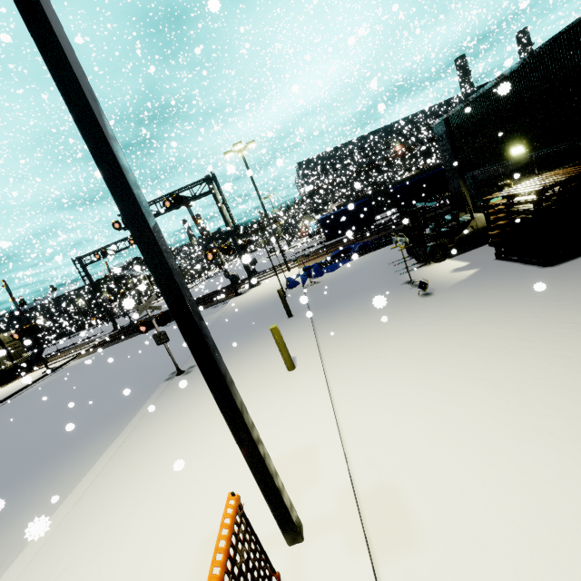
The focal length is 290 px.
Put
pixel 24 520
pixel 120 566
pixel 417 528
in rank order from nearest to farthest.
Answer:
pixel 417 528 → pixel 120 566 → pixel 24 520

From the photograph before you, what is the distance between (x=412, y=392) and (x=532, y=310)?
3.19 m

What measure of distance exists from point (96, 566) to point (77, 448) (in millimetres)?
5497

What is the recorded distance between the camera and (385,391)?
16.9ft

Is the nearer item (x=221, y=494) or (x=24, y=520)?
(x=221, y=494)

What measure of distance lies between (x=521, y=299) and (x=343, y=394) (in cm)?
445

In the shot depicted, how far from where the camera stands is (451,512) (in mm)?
2955

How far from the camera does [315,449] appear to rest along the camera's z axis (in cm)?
426

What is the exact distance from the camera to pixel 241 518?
8.63 ft

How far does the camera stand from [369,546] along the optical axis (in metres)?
2.96

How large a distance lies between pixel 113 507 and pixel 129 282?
6406 centimetres

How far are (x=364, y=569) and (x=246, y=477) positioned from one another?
2.09 m

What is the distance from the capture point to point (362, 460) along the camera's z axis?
396cm

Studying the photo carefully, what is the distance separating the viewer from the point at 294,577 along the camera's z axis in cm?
281

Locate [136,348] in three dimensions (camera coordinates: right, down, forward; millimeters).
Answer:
(-10089, 3780, 19047)

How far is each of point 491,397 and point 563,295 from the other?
3427mm

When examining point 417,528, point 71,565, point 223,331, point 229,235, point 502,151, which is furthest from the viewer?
point 229,235

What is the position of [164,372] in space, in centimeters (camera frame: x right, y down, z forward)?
(-503, 329, 1163)

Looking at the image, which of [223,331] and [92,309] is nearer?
[223,331]

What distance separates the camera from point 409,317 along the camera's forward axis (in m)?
7.55

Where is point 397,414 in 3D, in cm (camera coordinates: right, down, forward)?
(166, 193, 452)

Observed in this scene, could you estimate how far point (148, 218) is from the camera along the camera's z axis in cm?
244
